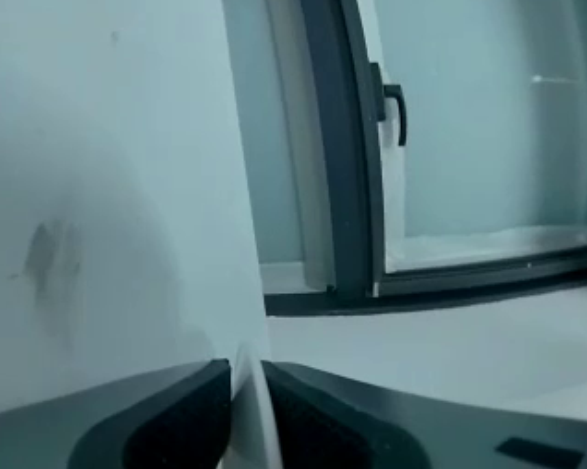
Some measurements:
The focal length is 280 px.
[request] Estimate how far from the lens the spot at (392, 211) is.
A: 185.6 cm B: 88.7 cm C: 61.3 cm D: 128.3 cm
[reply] C
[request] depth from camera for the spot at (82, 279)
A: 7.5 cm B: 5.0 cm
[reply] A
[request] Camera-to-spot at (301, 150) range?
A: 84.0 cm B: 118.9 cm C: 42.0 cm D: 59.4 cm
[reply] D
